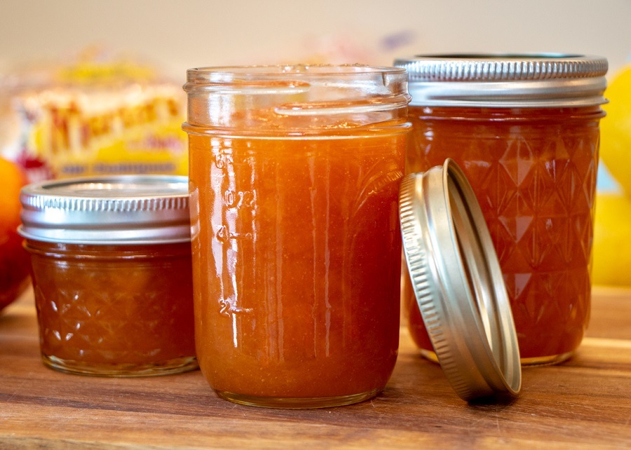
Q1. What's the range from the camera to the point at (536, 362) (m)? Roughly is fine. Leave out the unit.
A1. 0.43

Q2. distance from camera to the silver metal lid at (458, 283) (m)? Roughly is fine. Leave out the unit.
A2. 0.36

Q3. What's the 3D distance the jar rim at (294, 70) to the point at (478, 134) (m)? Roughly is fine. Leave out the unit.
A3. 0.06

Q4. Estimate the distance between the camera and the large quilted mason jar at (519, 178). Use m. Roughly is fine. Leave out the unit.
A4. 0.41

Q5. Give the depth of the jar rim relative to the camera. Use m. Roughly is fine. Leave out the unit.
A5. 0.39

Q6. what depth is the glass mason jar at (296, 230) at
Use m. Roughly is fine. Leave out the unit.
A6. 0.37

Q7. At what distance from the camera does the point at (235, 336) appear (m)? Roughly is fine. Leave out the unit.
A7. 0.38

